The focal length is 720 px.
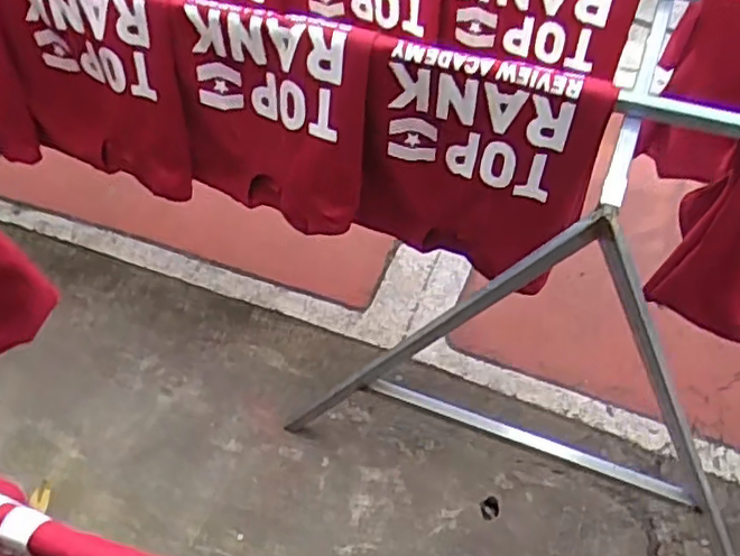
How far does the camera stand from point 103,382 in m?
1.326

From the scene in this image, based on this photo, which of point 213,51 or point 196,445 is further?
point 196,445

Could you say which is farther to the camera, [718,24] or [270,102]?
[718,24]

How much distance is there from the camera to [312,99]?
90.9 cm

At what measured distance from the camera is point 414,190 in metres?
0.945

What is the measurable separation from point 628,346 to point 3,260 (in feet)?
4.158

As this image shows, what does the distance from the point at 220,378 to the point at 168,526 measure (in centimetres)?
27.3

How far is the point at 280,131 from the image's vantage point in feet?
3.132

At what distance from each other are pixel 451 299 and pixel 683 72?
0.604 metres

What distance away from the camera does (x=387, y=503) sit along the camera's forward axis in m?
1.218

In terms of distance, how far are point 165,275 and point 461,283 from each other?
0.610 m

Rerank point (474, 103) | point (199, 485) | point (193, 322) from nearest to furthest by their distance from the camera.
point (474, 103) < point (199, 485) < point (193, 322)

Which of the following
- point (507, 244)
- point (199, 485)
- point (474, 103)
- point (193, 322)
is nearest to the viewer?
point (474, 103)

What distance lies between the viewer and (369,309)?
4.761 feet

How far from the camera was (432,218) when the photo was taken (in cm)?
97.9

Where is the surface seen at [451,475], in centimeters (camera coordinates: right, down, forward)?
(14.2, 34.6, 125.6)

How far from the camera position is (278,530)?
3.907 ft

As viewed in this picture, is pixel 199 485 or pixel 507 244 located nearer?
pixel 507 244

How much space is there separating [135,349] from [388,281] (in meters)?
0.521

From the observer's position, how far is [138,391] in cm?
132.2

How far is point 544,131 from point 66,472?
97.2cm

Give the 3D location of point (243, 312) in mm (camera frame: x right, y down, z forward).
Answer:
(-247, 67, 1404)

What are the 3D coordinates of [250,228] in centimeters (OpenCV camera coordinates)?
(-23.0, -9.6, 138.6)
